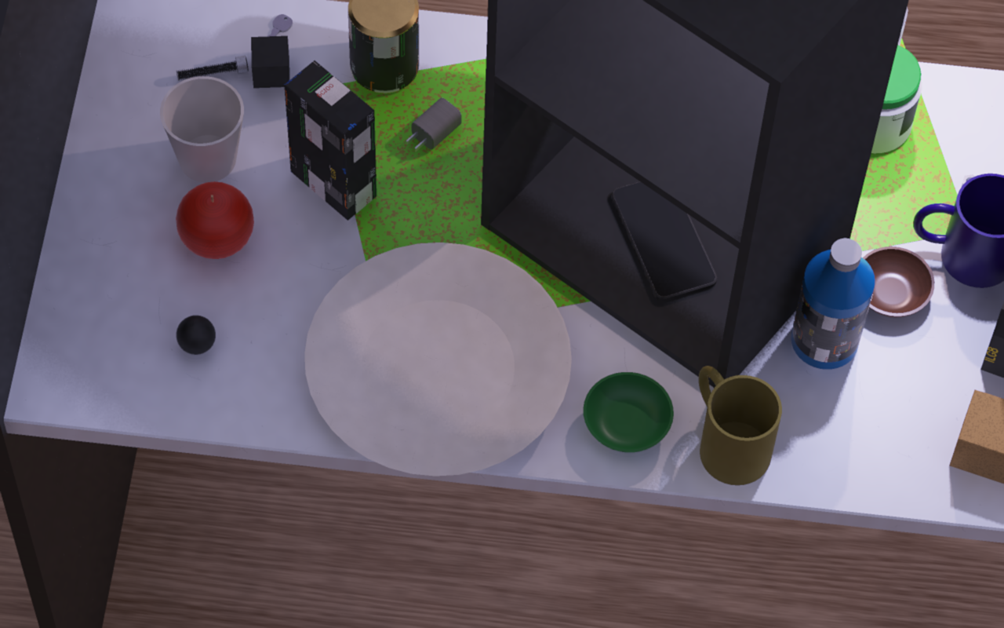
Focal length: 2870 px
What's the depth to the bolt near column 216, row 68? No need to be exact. It's 3.1 metres away.
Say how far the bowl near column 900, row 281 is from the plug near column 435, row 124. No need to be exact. approx 0.5 metres
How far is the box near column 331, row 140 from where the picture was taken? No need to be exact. Roughly 2.9 metres from the viewpoint.
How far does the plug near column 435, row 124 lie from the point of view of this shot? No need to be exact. It's 3.0 metres away.
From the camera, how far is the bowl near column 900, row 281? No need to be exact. Roughly 3.0 metres.
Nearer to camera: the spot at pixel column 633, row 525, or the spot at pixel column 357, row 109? That's the spot at pixel column 357, row 109.
